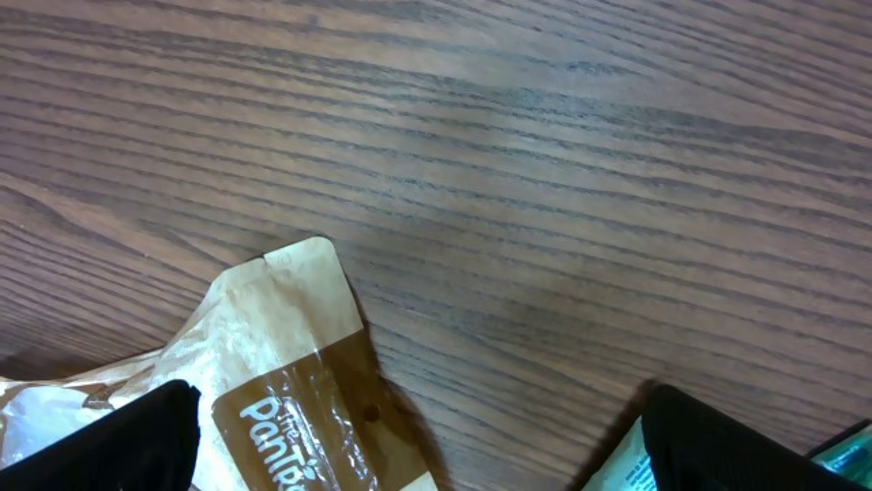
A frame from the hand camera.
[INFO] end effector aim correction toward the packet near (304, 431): 5.0 cm left, then 6.6 cm down.
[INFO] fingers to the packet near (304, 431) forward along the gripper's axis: 5.2 cm.
